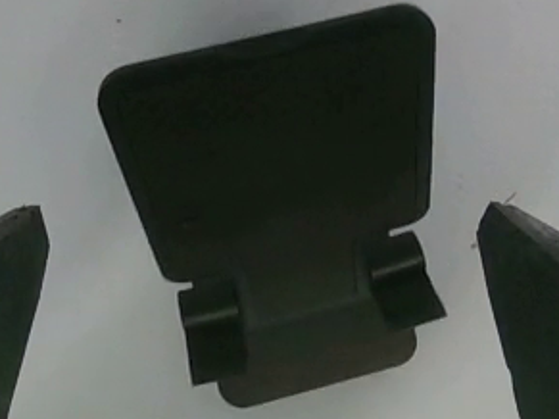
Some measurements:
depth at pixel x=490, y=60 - 27cm.
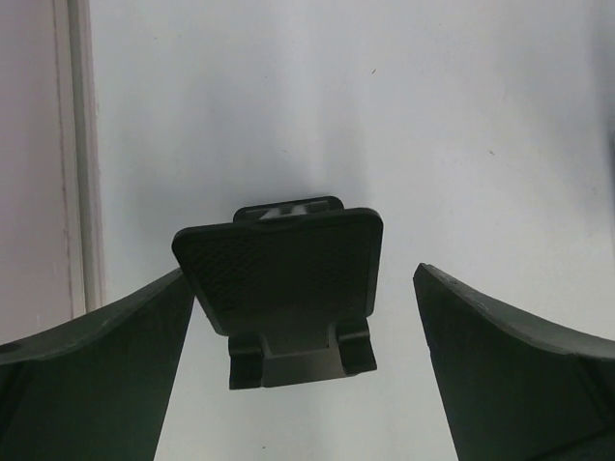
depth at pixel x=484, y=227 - 25cm.
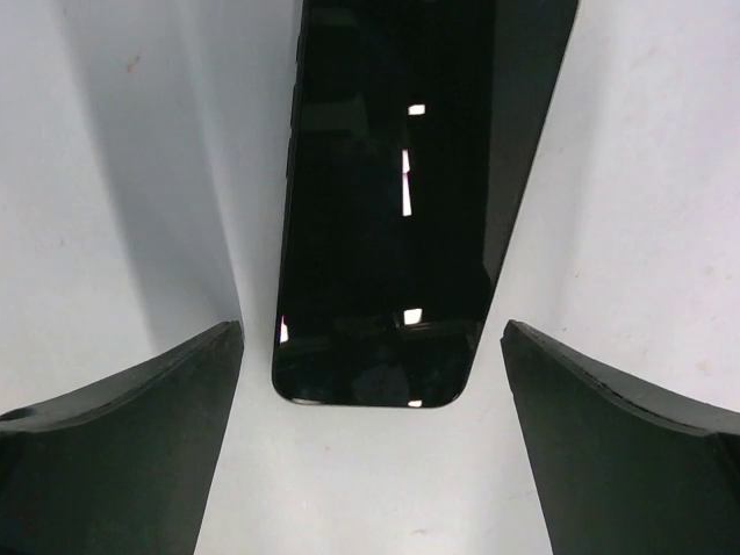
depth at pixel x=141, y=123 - 12cm.
